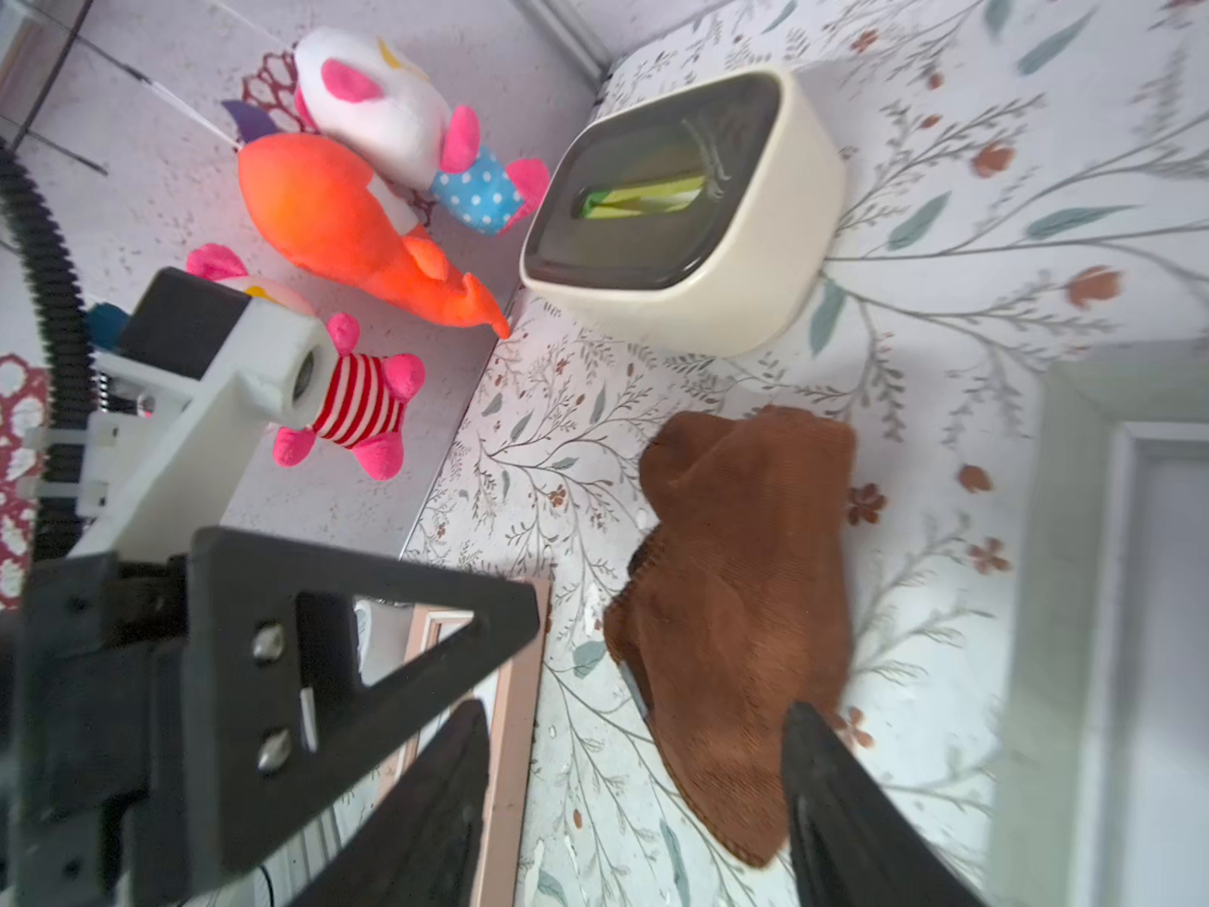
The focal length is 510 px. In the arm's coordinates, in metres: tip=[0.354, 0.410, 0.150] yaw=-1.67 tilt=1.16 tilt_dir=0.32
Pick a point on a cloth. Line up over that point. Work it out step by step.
Cloth: pixel (747, 582)
Where the gripper would land: (896, 748)
Error right in the picture: about -0.026 m
Error up in the picture: about 0.051 m
Picture right, in the arm's axes = (cos(yaw), sin(yaw)) = (cos(-1.67), sin(-1.67)) = (-0.099, -0.995)
Picture up, in the arm's axes = (-sin(yaw), cos(yaw)) = (0.995, -0.099)
Move = error right * picture right + error up * picture up = -0.026 * (-0.099, -0.995) + 0.051 * (0.995, -0.099) = (0.053, 0.021) m
New position = tip + move = (0.354, 0.410) + (0.053, 0.021) = (0.407, 0.431) m
Length of the move = sqrt(0.053^2 + 0.021^2) = 0.057 m
Lined up to begin with (within 0.02 m)? 0.057 >= 0.02, so no
